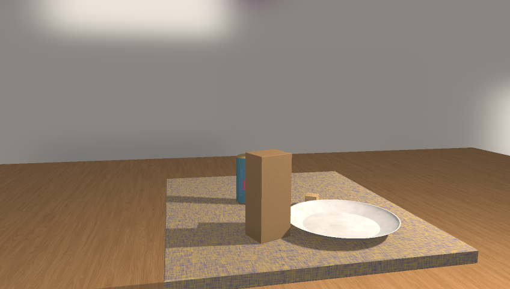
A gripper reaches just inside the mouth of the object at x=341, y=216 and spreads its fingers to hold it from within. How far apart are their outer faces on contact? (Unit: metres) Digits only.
0.26
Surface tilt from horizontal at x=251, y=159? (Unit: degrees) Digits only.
90
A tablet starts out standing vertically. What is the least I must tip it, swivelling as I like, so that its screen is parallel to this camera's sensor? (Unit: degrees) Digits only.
9
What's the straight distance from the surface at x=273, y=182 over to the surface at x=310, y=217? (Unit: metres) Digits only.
0.21
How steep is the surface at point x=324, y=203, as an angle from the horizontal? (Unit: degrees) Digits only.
29
